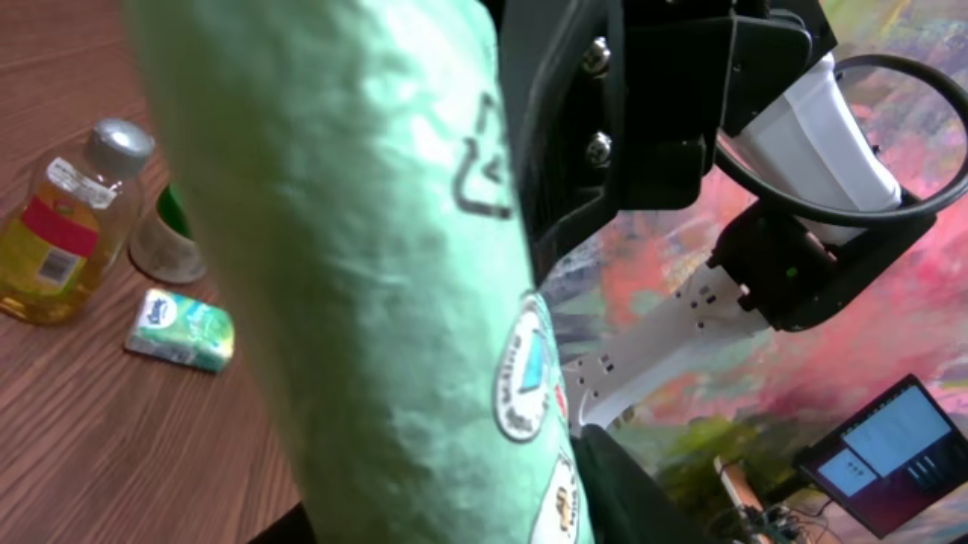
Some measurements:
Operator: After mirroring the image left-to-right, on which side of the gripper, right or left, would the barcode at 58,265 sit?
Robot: right
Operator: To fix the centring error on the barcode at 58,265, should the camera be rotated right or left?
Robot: left
